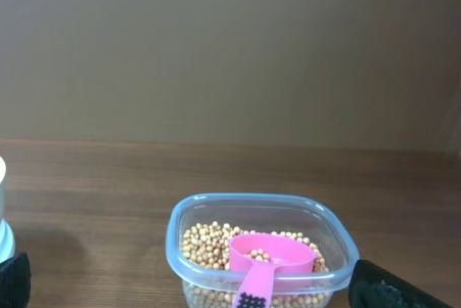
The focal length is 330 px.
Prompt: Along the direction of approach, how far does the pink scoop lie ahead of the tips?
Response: 9.4 cm.

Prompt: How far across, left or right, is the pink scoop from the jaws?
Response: Right 4.4 cm.

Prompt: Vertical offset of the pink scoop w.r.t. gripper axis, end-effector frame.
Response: Down 10.3 cm.

